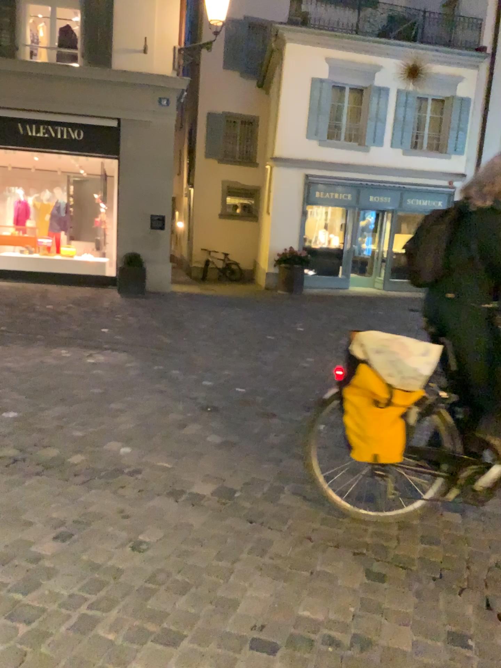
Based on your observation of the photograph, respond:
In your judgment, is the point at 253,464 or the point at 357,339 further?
the point at 253,464

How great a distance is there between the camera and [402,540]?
2477 mm

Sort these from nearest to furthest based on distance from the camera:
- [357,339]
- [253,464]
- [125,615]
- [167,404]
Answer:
1. [125,615]
2. [357,339]
3. [253,464]
4. [167,404]

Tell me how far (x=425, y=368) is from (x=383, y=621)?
0.90 m

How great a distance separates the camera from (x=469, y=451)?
257 cm

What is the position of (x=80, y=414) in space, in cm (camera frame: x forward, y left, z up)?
(372, 113, -59)

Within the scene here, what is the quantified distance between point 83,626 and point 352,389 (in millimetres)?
1294

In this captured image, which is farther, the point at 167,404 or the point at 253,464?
the point at 167,404

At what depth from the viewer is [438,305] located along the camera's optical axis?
7.66 feet

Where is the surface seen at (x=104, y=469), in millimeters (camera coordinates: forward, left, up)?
(2979, 776, -765)

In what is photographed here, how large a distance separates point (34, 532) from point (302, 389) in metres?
2.70

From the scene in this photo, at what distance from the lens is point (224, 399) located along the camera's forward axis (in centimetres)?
427

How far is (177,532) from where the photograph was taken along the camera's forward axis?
2420 mm

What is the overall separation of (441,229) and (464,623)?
1507mm

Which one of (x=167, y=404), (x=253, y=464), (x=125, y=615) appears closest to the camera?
(x=125, y=615)

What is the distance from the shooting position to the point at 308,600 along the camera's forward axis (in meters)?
2.03

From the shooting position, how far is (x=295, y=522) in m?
2.59

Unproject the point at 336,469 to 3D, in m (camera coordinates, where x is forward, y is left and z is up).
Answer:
(2.85, -0.45, -0.73)

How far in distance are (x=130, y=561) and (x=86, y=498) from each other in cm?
57

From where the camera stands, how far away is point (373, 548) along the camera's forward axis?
240cm

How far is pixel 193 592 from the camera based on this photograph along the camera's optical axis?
2023mm

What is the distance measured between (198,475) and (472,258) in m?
1.76
